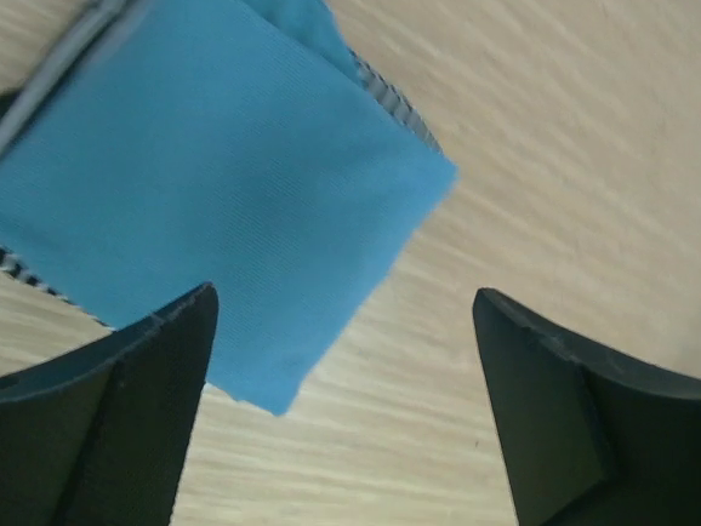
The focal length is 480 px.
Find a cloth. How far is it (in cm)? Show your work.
Pixel: (206, 150)
Edge pixels: (69, 81), (364, 298)
Size in the image = sqrt((364 - 69)^2 + (298 - 81)^2) = 366 px
Real size: about 16.3 cm
Distance from the camera = focal length * real size / size in the image = 480 * 16.3 / 366 = 21.4 cm
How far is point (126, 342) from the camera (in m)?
0.098
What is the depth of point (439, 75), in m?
0.306
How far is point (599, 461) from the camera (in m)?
0.076
